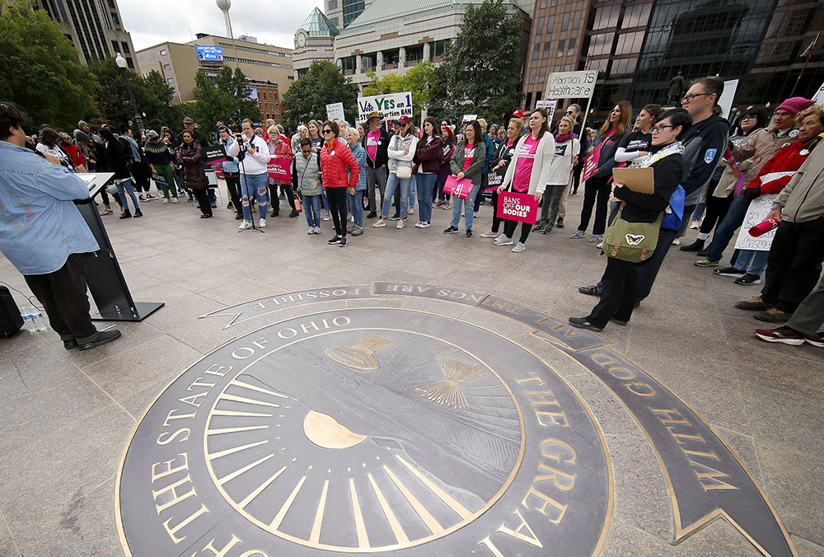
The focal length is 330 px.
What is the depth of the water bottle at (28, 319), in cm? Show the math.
Endpoints: (29, 305), (33, 331)
Actual span ≈ 28.6 cm
Apparent span = √((33 - 29)² + (331 - 305)²) = 26 px
Distance from the camera = focal length · actual span / apparent span = 330 · 28.6 / 26 = 363.0 cm
